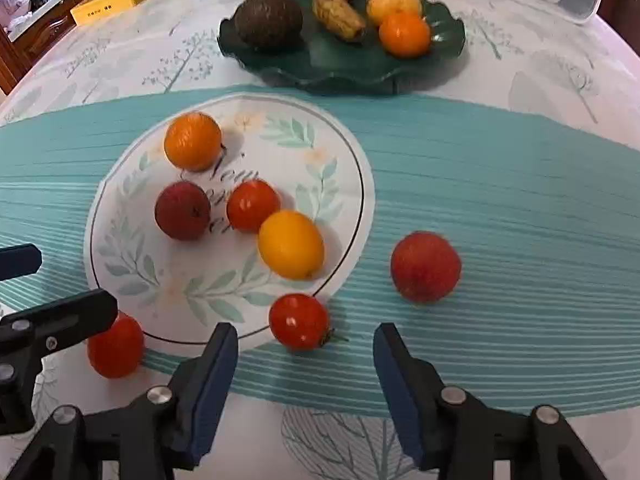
**Which is longer, physically speaking: the lemon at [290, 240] or the dark avocado?
(a) the lemon (b) the dark avocado**
(b)

**depth check: moving the lemon to the dark avocado, does it go closer to the camera or farther from it?
(a) farther (b) closer**
(a)

**Looking from the dark avocado in the image, is the lemon up or down?
(a) down (b) up**
(a)

**Camera directions only: what left/right, up/down and forward/back move takes the small red tomato at [253, 201] to the lemon at [290, 240]?
(a) right 2.1 centimetres / up 2.1 centimetres / back 1.9 centimetres (b) left 2.1 centimetres / up 2.1 centimetres / back 1.9 centimetres (c) right 2.1 centimetres / down 2.1 centimetres / back 1.9 centimetres (d) left 2.1 centimetres / down 2.1 centimetres / back 1.9 centimetres**
(c)

